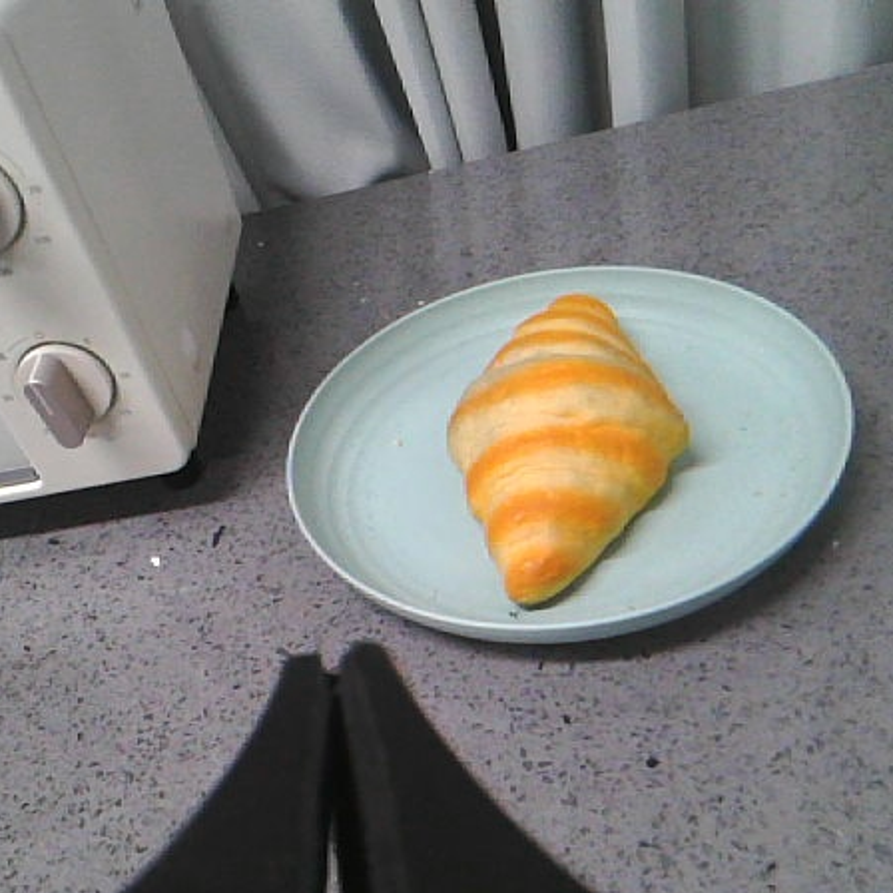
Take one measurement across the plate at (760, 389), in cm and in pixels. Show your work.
True span ≈ 19.6 cm
Edge pixels: (290, 490), (852, 420)
Span in the image = √((852 - 290)² + (490 - 420)²) = 566 px
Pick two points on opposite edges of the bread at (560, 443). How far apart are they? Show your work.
True span ≈ 7.8 cm
Edge pixels: (471, 505), (657, 378)
Span in the image = √((657 - 471)² + (505 - 378)²) = 225 px
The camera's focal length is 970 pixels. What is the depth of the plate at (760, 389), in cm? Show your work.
Distance = focal length · true span / span in the image = 970 · 19.6 / 566 = 33.6 cm
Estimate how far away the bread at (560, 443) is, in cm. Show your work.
Distance = focal length · true span / span in the image = 970 · 7.8 / 225 = 33.6 cm
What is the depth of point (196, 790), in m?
0.311
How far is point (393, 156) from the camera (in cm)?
61.9
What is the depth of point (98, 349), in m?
0.364
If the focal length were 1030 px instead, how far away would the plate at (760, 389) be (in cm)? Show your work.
Distance = focal length · true span / span in the image = 1030 · 19.6 / 566 = 35.7 cm
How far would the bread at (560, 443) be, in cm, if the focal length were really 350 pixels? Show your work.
Distance = focal length · true span / span in the image = 350 · 7.8 / 225 = 12.1 cm
